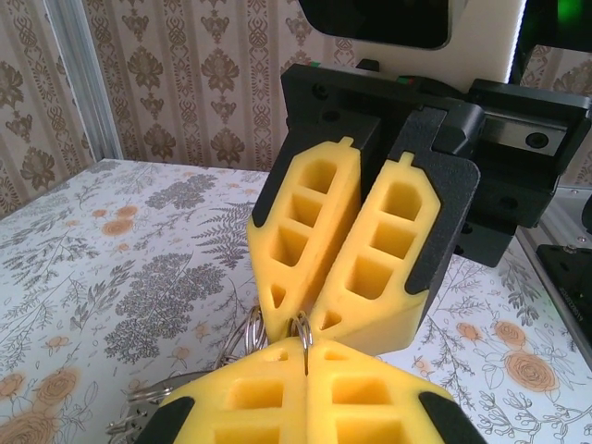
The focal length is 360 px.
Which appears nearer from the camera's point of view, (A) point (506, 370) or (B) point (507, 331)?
(A) point (506, 370)

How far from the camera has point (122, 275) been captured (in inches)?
15.99

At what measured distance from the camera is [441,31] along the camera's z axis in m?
0.098

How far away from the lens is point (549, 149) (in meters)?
0.112

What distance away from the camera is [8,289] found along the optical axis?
0.386 metres

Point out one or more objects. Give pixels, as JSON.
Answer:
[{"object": "keyring", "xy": [304, 331]}]

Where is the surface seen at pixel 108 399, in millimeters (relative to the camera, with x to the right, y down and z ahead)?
(-150, 139, 282)

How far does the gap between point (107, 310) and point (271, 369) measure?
0.349 meters

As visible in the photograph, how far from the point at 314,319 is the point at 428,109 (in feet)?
0.232

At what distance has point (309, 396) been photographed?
63mm

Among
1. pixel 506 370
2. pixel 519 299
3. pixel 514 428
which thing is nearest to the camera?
pixel 514 428

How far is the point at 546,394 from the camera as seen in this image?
287 millimetres

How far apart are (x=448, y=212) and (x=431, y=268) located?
1.6 cm

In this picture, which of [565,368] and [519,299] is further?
[519,299]

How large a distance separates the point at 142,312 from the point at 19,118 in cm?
42.7

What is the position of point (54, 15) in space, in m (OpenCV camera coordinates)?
(-0.406, -0.343, 0.591)

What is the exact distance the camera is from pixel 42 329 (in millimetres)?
339

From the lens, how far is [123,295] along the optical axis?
37.9 centimetres
